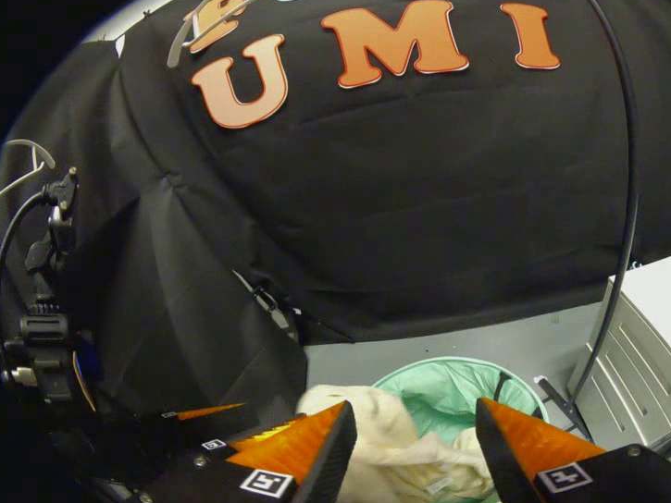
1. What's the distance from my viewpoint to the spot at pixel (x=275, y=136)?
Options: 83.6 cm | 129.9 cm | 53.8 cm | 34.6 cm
83.6 cm
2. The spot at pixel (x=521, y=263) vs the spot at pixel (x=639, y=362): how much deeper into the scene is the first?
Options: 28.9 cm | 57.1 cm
57.1 cm
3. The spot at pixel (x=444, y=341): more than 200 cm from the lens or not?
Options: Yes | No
No
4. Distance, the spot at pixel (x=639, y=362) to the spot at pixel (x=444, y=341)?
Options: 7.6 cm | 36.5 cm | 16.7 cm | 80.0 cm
80.0 cm
